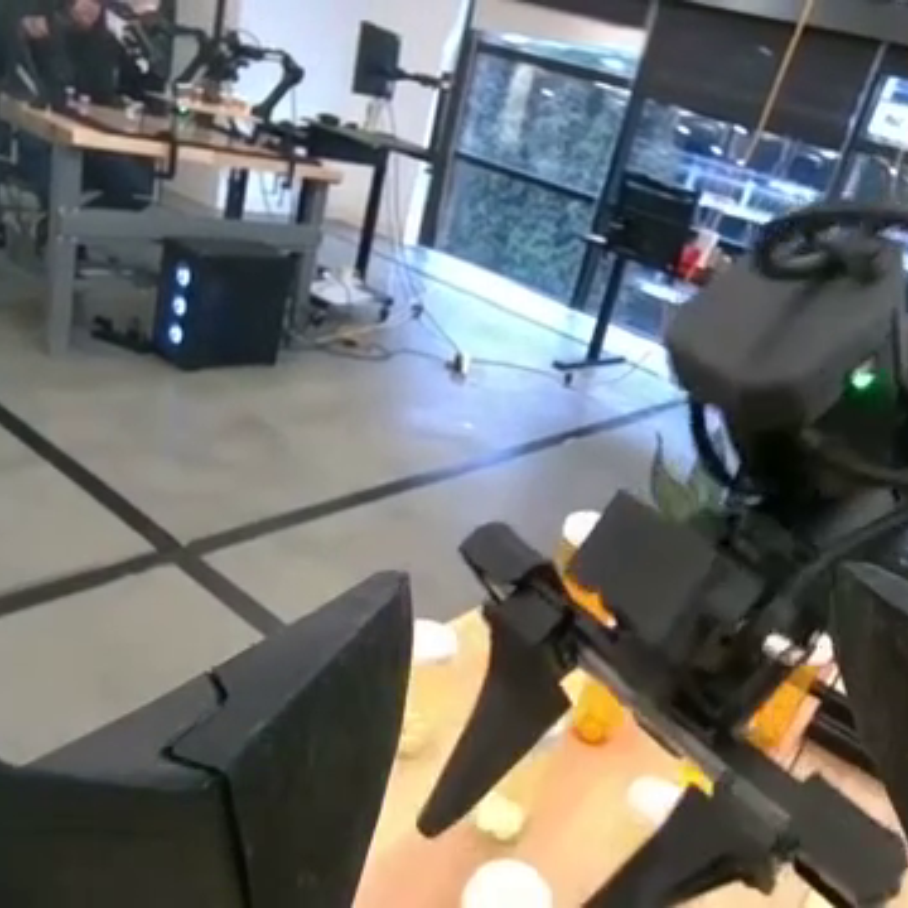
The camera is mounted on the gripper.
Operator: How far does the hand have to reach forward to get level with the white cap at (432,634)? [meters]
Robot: approximately 0.221 meters
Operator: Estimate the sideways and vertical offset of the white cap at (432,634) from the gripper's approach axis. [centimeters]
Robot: left: 6.1 centimeters; down: 14.2 centimeters
